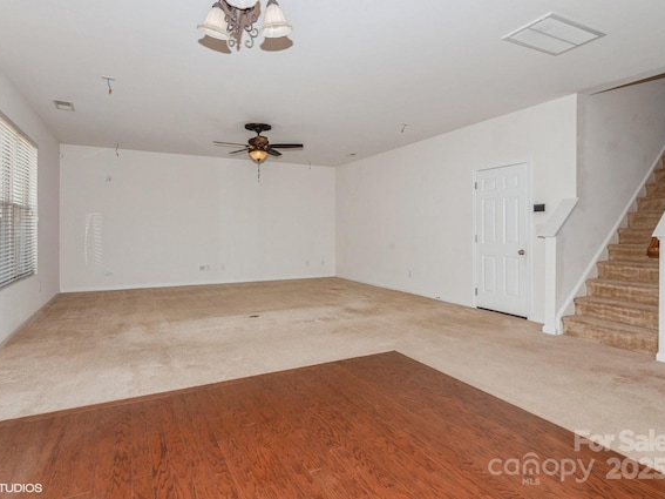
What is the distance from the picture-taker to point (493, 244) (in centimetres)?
577

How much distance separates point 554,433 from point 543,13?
2.94m

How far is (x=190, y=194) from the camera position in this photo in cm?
825

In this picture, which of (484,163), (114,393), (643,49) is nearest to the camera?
(114,393)

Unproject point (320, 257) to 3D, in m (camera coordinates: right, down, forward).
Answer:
(-0.31, 0.21, 9.85)

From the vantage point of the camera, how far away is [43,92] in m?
4.42

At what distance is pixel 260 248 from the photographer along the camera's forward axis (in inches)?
357

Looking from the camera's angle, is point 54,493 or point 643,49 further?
point 643,49

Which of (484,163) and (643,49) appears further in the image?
(484,163)

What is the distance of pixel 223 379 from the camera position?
3.03m

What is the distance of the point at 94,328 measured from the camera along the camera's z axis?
4612 mm

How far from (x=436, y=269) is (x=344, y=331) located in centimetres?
289

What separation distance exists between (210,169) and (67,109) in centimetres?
347

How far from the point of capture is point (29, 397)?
8.73 feet

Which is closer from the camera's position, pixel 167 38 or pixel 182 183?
pixel 167 38

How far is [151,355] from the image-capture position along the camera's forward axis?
3.62 meters

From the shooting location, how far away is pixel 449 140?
648 cm

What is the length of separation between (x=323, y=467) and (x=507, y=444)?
1.03 m

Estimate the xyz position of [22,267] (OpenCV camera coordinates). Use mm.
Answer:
(-4053, 231, 4891)

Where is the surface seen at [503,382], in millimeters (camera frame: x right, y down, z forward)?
(1340, 1041, 3062)

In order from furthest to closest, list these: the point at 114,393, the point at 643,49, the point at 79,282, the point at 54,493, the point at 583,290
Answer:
the point at 79,282 > the point at 583,290 > the point at 643,49 > the point at 114,393 > the point at 54,493

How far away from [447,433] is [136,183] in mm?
7657

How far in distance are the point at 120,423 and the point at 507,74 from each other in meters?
4.61
